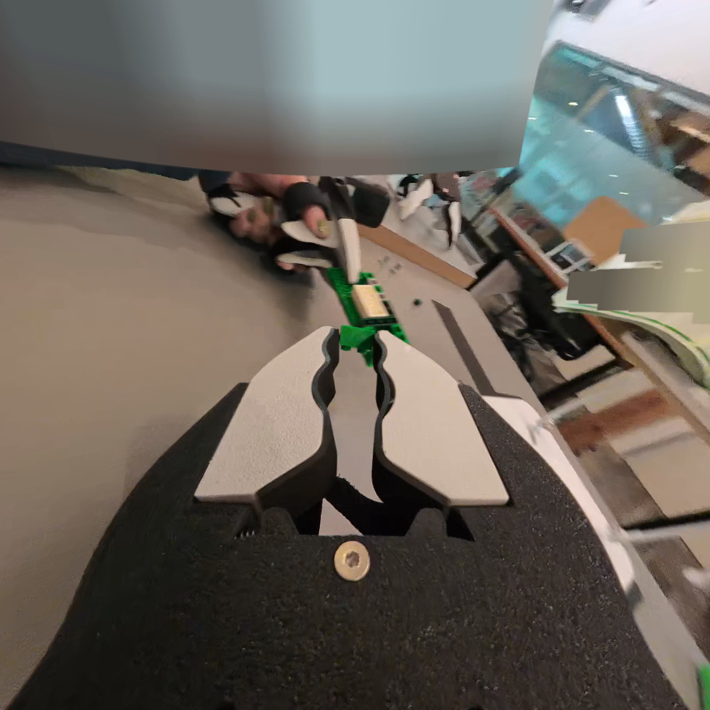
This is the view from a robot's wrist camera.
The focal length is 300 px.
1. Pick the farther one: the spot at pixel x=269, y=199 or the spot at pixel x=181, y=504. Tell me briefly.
The more distant is the spot at pixel x=269, y=199.
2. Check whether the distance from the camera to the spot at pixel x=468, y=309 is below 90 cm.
Yes
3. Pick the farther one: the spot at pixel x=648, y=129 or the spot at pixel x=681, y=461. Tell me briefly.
Probably the spot at pixel x=648, y=129.
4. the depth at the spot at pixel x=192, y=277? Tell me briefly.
I'd say 22.9 cm.
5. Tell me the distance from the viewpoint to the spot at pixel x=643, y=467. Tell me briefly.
Close to 278.2 cm.
